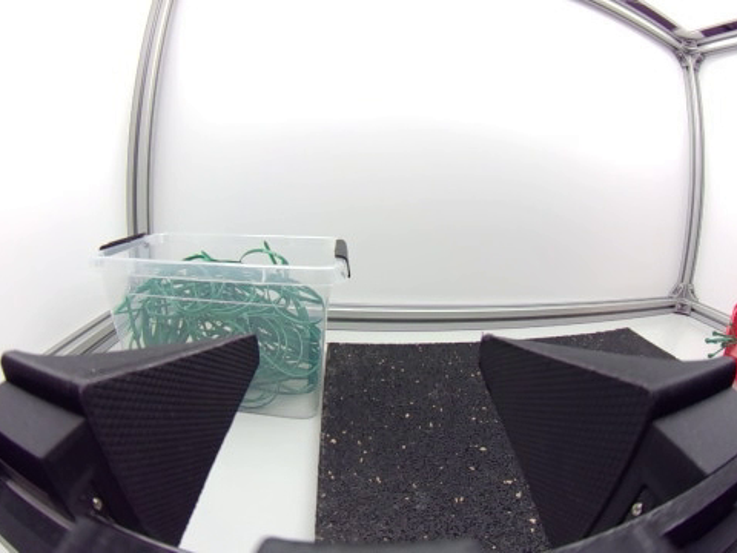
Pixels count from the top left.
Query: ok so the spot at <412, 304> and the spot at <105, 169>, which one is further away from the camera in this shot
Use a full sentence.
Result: Of the spot at <412, 304> and the spot at <105, 169>, the more remote from the camera is the spot at <412, 304>.
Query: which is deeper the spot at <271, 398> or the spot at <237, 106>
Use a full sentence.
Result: Of the spot at <271, 398> and the spot at <237, 106>, the one sitting further away is the spot at <237, 106>.
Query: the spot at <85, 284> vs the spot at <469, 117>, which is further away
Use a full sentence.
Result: From the camera's viewpoint, the farther of the spot at <85, 284> and the spot at <469, 117> is the spot at <469, 117>.
